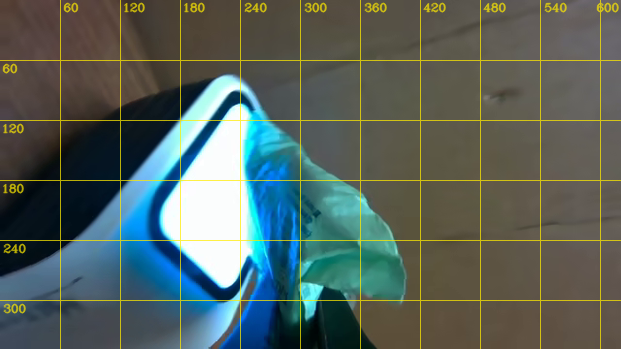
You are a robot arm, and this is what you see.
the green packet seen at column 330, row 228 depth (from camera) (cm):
8
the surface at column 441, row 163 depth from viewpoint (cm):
22
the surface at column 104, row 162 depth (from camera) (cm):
12
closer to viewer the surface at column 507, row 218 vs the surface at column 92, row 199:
surface at column 92, row 199
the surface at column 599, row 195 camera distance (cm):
20
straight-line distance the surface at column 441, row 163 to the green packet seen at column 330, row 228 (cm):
16
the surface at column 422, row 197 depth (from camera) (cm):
23
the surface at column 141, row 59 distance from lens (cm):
21
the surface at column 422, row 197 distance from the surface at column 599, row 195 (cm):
11
